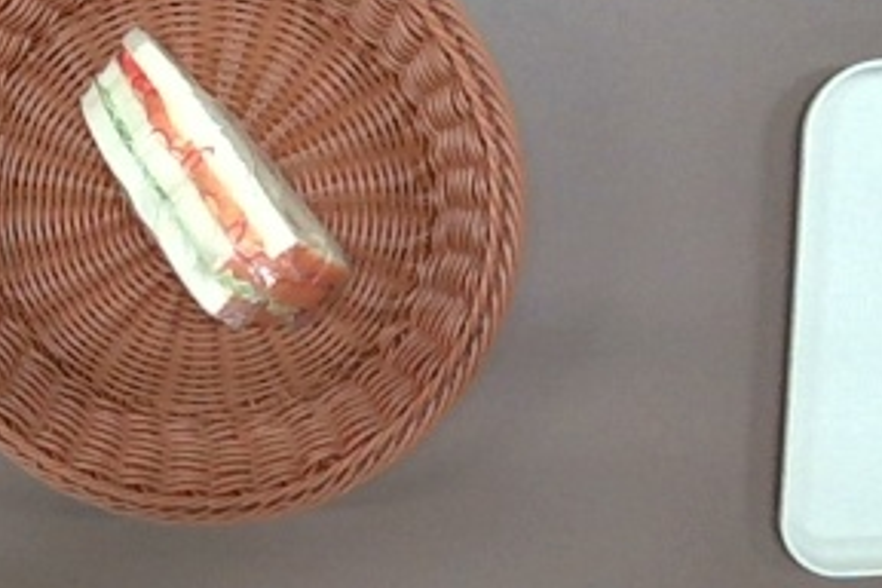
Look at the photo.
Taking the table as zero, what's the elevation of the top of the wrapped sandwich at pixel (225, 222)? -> It reaches 13 cm.
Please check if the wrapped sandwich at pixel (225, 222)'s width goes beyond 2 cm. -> yep
